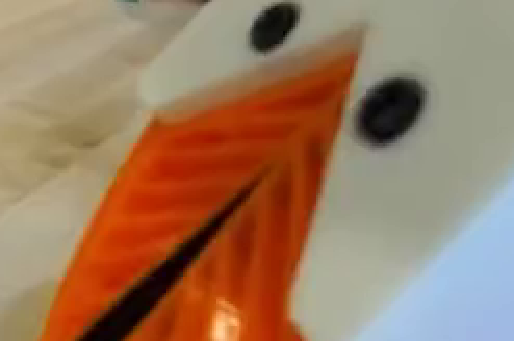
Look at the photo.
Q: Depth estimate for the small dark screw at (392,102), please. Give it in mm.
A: The depth is 113 mm.
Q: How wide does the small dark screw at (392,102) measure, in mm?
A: 11 mm
